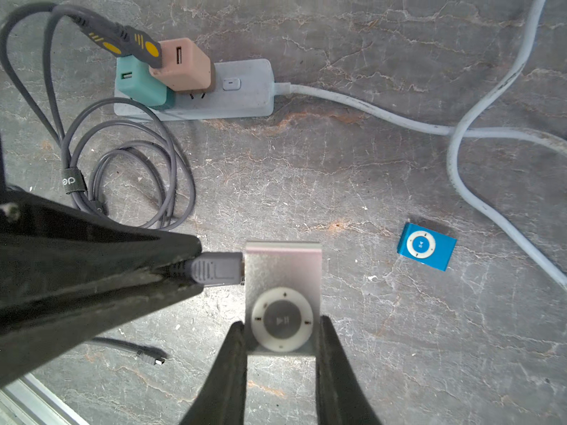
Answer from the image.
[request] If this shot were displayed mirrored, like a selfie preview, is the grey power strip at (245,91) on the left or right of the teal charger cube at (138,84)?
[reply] Left
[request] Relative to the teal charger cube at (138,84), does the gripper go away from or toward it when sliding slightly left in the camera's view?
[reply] Toward
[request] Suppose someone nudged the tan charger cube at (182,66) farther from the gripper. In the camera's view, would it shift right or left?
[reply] Left
